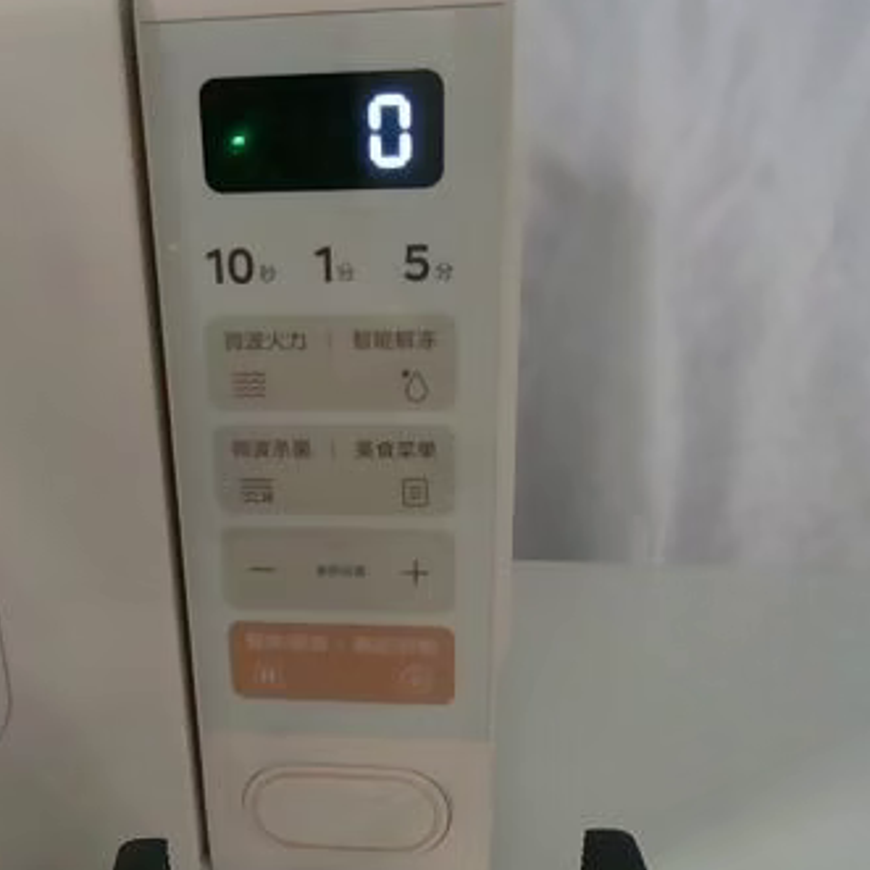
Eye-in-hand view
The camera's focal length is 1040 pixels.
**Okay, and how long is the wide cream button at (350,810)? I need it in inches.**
around 2.3 in

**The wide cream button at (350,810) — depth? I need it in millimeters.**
Its depth is about 290 mm.

